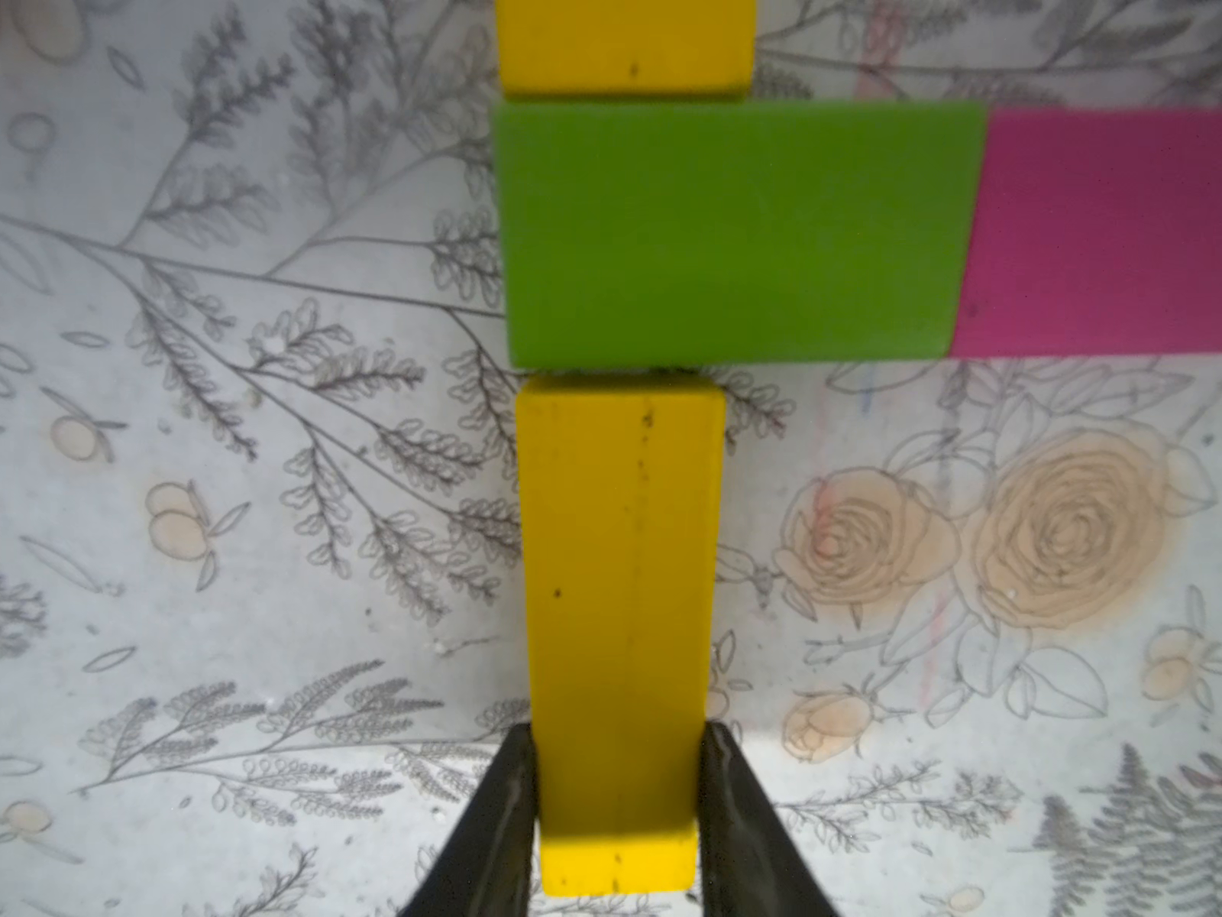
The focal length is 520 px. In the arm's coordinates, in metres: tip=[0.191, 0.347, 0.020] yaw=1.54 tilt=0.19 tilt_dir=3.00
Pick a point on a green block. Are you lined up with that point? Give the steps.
Green block: pixel (732, 234)
Going straight down, the gripper lands at: (620, 751)
Gap right in the picture ≈ 0.014 m
Gap up in the picture ≈ 0.082 m
Picture right, in the arm's axes = (cos(yaw), sin(yaw)) = (cos(1.54), sin(1.54)) = (0.031, 1.000)
Picture up, in the arm's axes = (-sin(yaw), cos(yaw)) = (-1.000, 0.031)
Move = gap right × picture right + gap up × picture up = 0.014 × (0.031, 1.000) + 0.082 × (-1.000, 0.031) = (-0.082, 0.017) m
Target = tip + move = (0.191, 0.347) + (-0.082, 0.017) = (0.109, 0.364) m
Length of the move = √((-0.082)² + 0.017²) = 0.084 m
Lined up (within 0.02 m)? 0.084 ≥ 0.02, so no
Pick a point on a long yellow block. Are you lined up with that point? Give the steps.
Long yellow block: pixel (622, 571)
Going straight down, the gripper lands at: (620, 751)
Gap right in the picture ≈ 0.001 m
Gap up in the picture ≈ 0.039 m
Picture right, in the arm's axes = (cos(yaw), sin(yaw)) = (cos(1.54), sin(1.54)) = (0.031, 1.000)
Picture up, in the arm's axes = (-sin(yaw), cos(yaw)) = (-1.000, 0.031)
Move = gap right × picture right + gap up × picture up = 0.001 × (0.031, 1.000) + 0.039 × (-1.000, 0.031) = (-0.039, 0.002) m
Target = tip + move = (0.191, 0.347) + (-0.039, 0.002) = (0.152, 0.349) m
Length of the move = √((-0.039)² + 0.002²) = 0.039 m
Lined up (within 0.02 m)? 0.039 ≥ 0.02, so no
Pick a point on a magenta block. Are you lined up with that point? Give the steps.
Magenta block: pixel (1162, 234)
Going straight down, the gripper lands at: (620, 751)
Gap right in the picture ≈ 0.072 m
Gap up in the picture ≈ 0.083 m
Picture right, in the arm's axes = (cos(yaw), sin(yaw)) = (cos(1.54), sin(1.54)) = (0.031, 1.000)
Picture up, in the arm's axes = (-sin(yaw), cos(yaw)) = (-1.000, 0.031)
Move = gap right × picture right + gap up × picture up = 0.072 × (0.031, 1.000) + 0.083 × (-1.000, 0.031) = (-0.081, 0.075) m
Target = tip + move = (0.191, 0.347) + (-0.081, 0.075) = (0.110, 0.422) m
Length of the move = √((-0.081)² + 0.075²) = 0.110 m
Lined up (within 0.02 m)? 0.110 ≥ 0.02, so no
